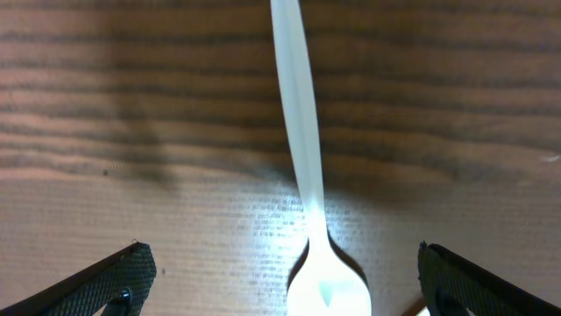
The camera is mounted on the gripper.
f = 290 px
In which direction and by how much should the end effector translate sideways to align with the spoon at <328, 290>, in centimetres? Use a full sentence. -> I need to move sideways to line up with the spoon at <328, 290>, and the move is 2.2 cm to the right.
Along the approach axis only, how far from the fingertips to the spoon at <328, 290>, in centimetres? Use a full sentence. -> Only counting the approach direction, the spoon at <328, 290> is forward of the fingertip plane by 1.9 cm.
